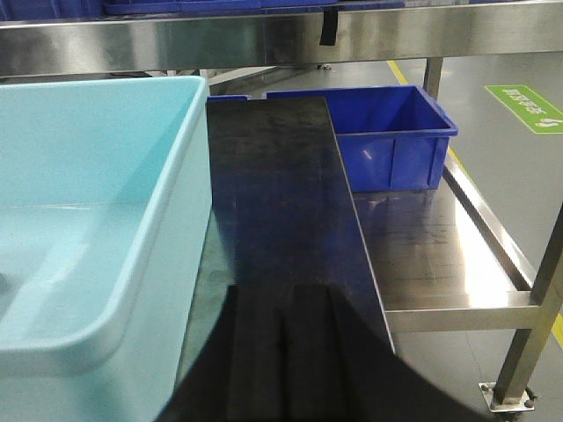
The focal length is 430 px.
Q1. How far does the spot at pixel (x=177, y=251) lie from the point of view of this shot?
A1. 22.7 cm

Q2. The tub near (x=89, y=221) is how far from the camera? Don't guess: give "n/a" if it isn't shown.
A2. 34.4 cm

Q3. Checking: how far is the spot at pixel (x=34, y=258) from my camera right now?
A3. 30.9 cm

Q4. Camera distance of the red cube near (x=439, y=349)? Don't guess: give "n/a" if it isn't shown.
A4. n/a

